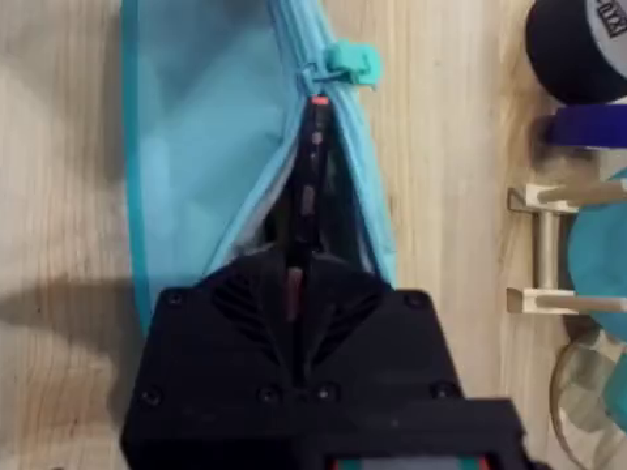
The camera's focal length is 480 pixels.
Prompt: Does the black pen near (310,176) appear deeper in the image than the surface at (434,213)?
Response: No

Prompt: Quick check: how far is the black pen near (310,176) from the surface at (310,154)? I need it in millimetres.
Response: 9mm

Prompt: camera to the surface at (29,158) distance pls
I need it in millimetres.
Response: 226mm

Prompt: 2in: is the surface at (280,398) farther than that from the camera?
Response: Yes

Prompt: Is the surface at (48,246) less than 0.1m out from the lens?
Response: No

